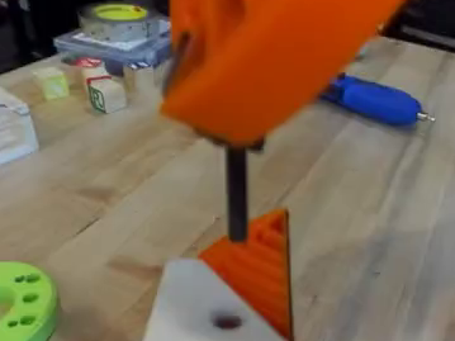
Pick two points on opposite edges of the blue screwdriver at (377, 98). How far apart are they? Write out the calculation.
Physical span ≈ 4.6 cm
Edges: (370, 119), (382, 85)
Span in the image = √((382 - 370)² + (119 - 85)²) = 36 px
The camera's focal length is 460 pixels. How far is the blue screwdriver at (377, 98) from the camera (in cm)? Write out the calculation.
Distance = focal length · physical span / span in the image = 460 · 4.6 / 36 = 58.8 cm
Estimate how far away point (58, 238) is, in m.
0.393
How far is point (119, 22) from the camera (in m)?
0.666
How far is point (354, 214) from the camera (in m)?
0.461
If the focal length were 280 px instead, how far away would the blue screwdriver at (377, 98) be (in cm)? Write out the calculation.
Distance = focal length · physical span / span in the image = 280 · 4.6 / 36 = 35.8 cm
